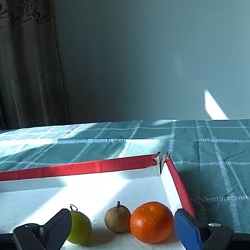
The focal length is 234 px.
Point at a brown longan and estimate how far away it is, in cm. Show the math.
Location: (117, 219)
Endpoints: (109, 230), (128, 209)
Size in the image = √((128 - 109)² + (230 - 209)²) = 28 px
Actual size ≈ 3.0 cm
Distance from the camera = focal length × actual size / size in the image = 234 × 3.0 / 28 = 25.1 cm
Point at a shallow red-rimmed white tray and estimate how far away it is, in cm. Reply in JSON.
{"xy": [63, 168], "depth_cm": 34.2}
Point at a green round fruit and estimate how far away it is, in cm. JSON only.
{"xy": [80, 227], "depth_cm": 22.5}
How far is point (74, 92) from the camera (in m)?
1.372
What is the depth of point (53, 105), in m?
1.380
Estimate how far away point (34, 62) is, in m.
1.186
